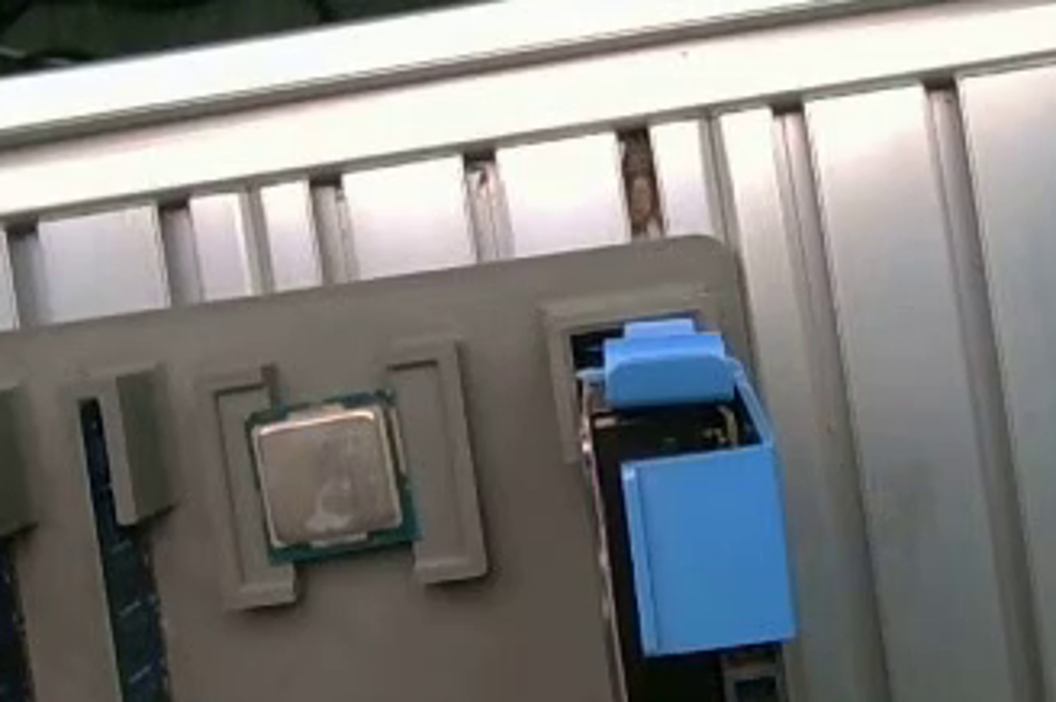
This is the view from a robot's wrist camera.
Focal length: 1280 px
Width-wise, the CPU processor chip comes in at 3 centimetres.
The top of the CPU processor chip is 2 centimetres above the table.
